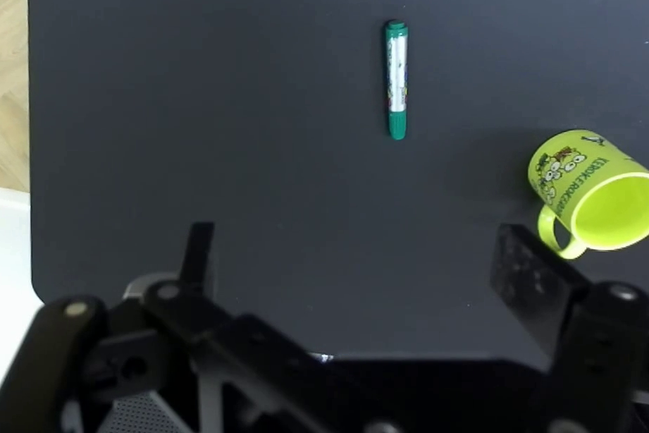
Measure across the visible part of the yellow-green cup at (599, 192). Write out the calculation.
Actual size ≈ 12.2 cm
Edges: (586, 130), (612, 250)
Size in pixels = √((612 - 586)² + (250 - 130)²) = 123 px
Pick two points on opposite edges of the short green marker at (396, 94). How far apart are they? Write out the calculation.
Actual size ≈ 12.0 cm
Edges: (396, 20), (396, 139)
Size in pixels = 139 - 20 = 119 px
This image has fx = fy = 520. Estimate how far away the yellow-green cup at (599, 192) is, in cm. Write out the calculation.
Depth = focal length × actual size / size in pixels = 520 × 12.2 / 123 = 51.6 cm
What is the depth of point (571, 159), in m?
0.507
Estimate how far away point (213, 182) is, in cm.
57.5
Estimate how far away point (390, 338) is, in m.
0.696
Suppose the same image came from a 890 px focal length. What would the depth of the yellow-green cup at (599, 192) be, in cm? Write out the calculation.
Depth = focal length × actual size / size in pixels = 890 × 12.2 / 123 = 88.3 cm
